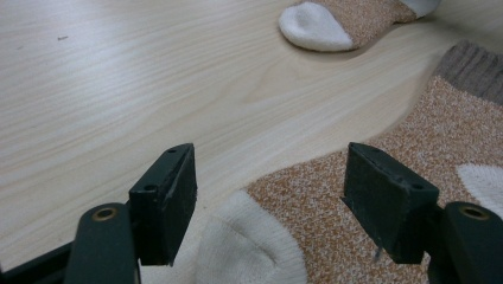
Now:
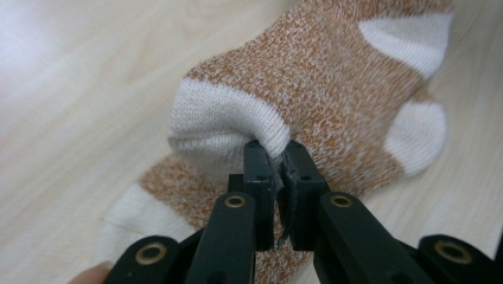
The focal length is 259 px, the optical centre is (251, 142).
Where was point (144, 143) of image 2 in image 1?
[250, 155]
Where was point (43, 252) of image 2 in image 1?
hidden
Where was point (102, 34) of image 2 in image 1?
[229, 63]
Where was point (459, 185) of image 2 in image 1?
out of view
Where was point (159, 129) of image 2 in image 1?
[265, 146]
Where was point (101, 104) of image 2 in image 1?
[219, 114]
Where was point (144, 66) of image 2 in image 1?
[259, 94]
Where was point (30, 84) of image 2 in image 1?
[168, 87]
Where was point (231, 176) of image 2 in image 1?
[349, 195]
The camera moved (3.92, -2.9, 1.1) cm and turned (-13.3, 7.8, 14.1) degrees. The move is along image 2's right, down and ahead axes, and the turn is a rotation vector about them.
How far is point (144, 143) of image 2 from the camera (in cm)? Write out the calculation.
Match in image 1: (250, 155)
Lens distortion: small
Corrected for the turn = (250, 155) rotated by (13.3, -7.8, -14.1) degrees = (210, 99)
Shift in x = 210 - 144 = 66 px
Pixels from centre = 210 - 251 = -41 px
Depth = (focal length · move right - pixels from centre · move ahead) / shift = (259 · 3.92 - (-41) · 1.1) / 66 = (1015.28 - (-45.1)) / 66 = 1060.38 / 66 = 16.1 cm
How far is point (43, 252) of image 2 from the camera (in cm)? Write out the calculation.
Match in image 1: hidden, so can't triangulate
Depth by eye ≈ 12.9 cm
